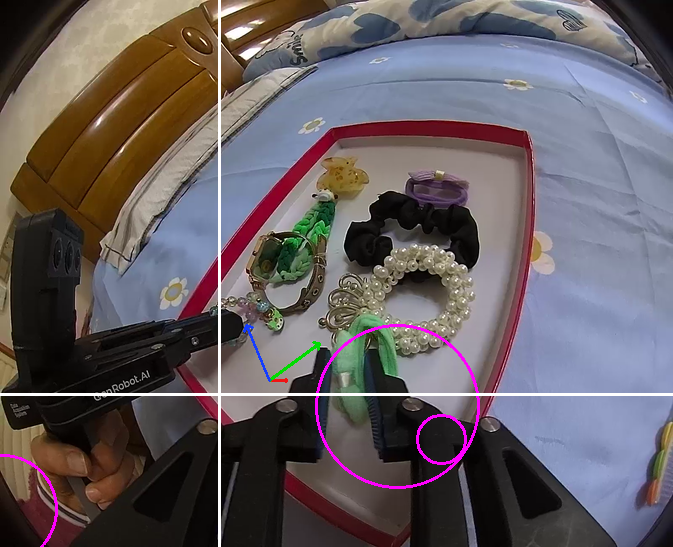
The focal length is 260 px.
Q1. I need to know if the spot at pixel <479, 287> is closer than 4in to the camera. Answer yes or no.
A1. No.

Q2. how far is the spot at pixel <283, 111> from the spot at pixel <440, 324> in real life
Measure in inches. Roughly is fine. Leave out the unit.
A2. 21

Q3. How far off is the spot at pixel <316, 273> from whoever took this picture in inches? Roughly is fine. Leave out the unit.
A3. 7

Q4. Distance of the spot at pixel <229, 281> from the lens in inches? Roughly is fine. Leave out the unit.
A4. 8

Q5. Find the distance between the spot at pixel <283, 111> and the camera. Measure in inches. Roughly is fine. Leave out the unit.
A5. 17

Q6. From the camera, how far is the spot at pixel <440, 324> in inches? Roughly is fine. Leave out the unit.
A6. 5

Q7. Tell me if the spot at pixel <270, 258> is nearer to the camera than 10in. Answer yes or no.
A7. Yes.

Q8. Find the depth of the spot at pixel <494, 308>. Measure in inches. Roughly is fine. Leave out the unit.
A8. 5

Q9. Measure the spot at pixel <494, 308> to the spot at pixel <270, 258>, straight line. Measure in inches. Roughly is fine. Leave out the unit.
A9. 6

